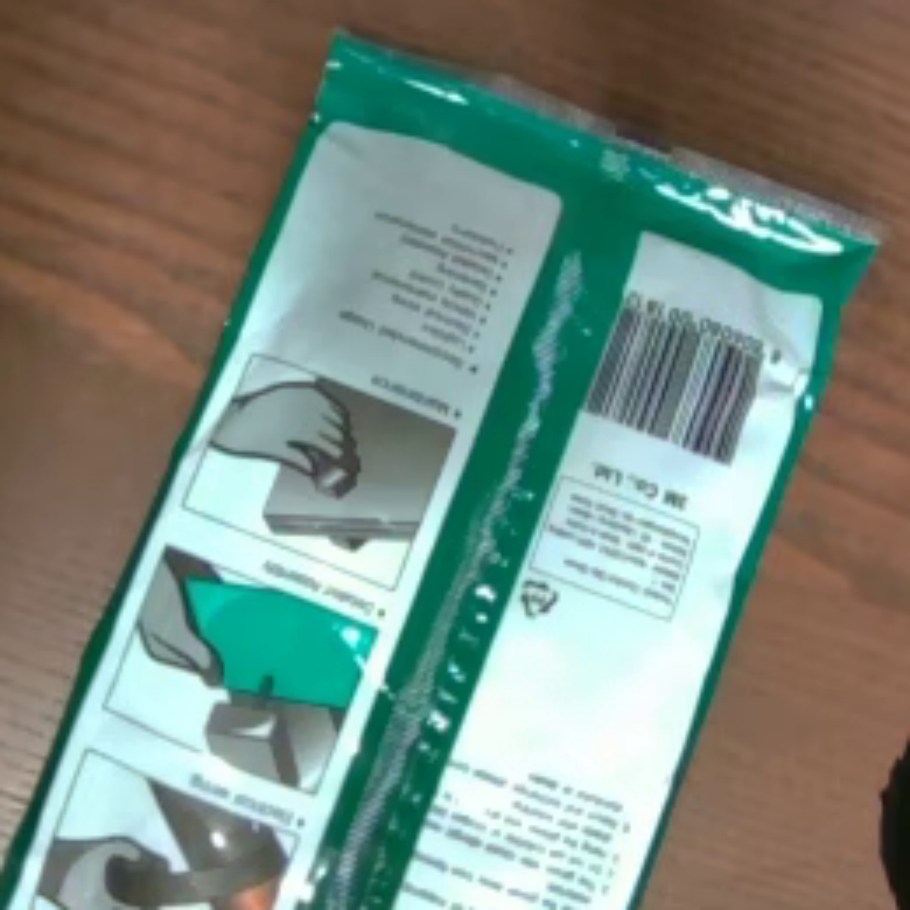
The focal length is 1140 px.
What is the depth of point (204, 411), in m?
0.261
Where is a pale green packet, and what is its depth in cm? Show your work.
Pixel: (404, 659)
Edge pixels: (155, 514), (699, 718)
Span in the image = √((699 − 155)² + (718 − 514)²) = 581 px
Actual span ≈ 13.0 cm
Distance = focal length × actual span / span in the image = 1140 × 13.0 / 581 = 25.5 cm
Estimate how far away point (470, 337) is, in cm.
26.1
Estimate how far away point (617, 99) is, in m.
0.287
